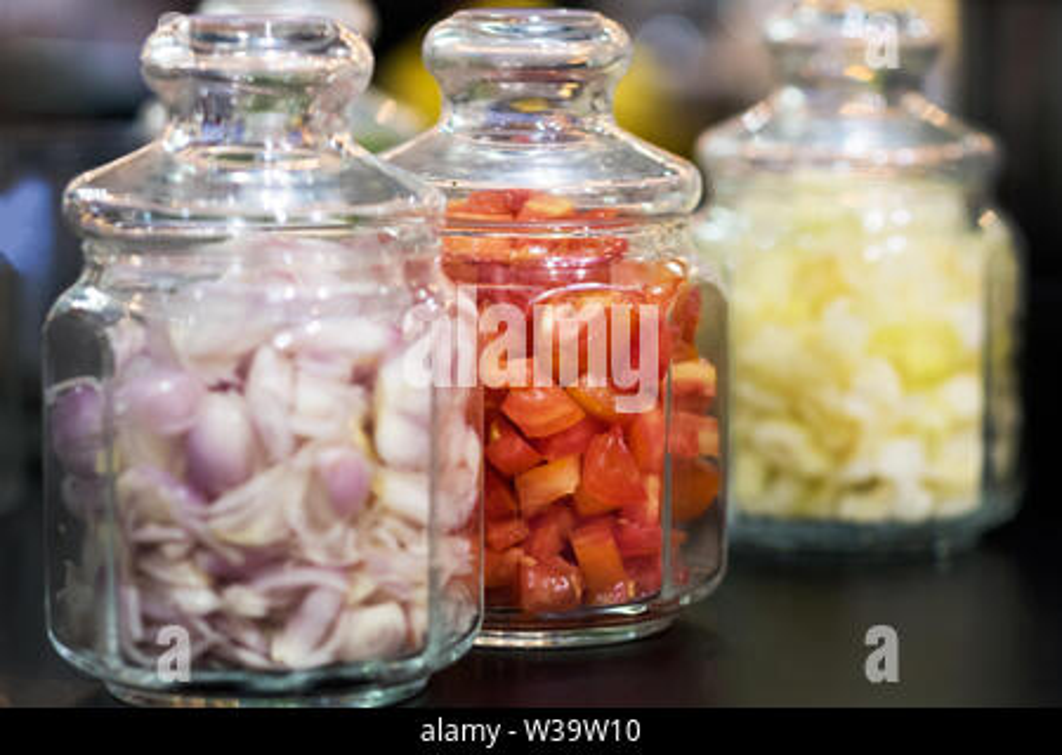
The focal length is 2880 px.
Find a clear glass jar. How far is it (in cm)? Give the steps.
Location: (258, 395)
Edges: (239, 17), (267, 701)
Apparent span = √((267 − 239)² + (701 − 17)²) = 685 px
True span ≈ 15.3 cm
Distance = focal length × true span ÷ apparent span = 2880 × 15.3 ÷ 685 = 64.3 cm
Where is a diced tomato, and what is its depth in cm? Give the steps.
Location: (541, 411)
Edges: (503, 406), (584, 414)
Apparent span = √((584 − 503)² + (414 − 406)²) = 81 px
True span ≈ 1.9 cm
Distance = focal length × true span ÷ apparent span = 2880 × 1.9 ÷ 81 = 67.6 cm
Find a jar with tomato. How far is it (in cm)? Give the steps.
Location: (579, 331)
Edges: (527, 10), (626, 638)
Apparent span = √((626 − 527)² + (638 − 10)²) = 636 px
True span ≈ 15.4 cm
Distance = focal length × true span ÷ apparent span = 2880 × 15.4 ÷ 636 = 69.7 cm
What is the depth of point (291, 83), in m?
0.651
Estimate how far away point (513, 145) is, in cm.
71.0
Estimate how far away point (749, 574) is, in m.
0.803
